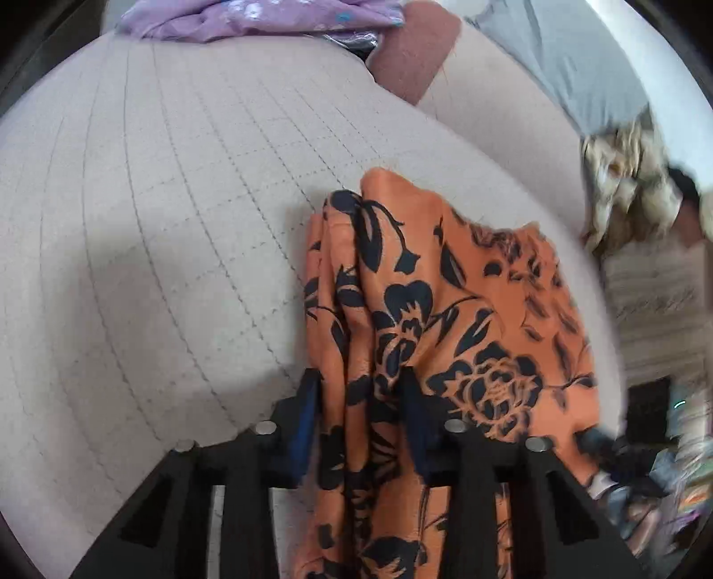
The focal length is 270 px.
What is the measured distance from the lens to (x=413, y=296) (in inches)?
4.93

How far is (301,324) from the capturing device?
0.141 m

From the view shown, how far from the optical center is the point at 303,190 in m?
0.190

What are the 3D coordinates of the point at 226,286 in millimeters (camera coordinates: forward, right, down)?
(130, -66, -10)

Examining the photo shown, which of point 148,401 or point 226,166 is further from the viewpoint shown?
point 226,166

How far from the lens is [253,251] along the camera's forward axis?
147 millimetres

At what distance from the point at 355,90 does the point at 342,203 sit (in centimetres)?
33.1

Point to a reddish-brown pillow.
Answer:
(414, 58)

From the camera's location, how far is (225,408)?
107mm

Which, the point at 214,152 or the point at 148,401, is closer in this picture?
the point at 148,401

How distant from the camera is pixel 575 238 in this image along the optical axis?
551 millimetres

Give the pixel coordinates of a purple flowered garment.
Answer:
(250, 17)

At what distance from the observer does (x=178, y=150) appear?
0.149 metres

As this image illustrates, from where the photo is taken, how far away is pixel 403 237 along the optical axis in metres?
0.131

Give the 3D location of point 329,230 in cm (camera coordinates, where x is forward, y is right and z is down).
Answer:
(12.7, -1.1, -3.5)

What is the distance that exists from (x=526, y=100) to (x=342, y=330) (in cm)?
59.2

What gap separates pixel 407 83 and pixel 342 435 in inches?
20.46

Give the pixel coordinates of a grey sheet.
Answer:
[575, 62]

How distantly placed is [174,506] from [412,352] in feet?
0.359

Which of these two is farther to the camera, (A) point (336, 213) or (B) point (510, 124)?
(B) point (510, 124)

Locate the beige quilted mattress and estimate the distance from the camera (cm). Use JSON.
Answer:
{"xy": [156, 214], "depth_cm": 12.4}
